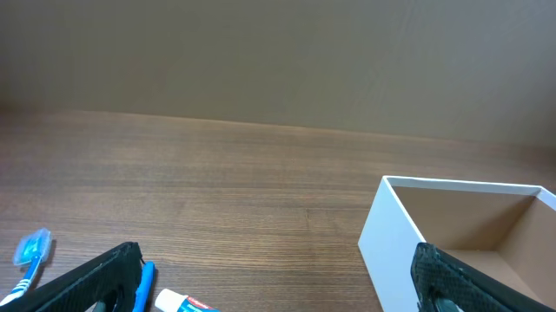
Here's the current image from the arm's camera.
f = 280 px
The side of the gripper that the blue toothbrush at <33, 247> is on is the left.
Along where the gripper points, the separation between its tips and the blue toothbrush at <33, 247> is 13.1 cm.
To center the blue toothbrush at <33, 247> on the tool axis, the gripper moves 23.5 cm left and 12.5 cm down.
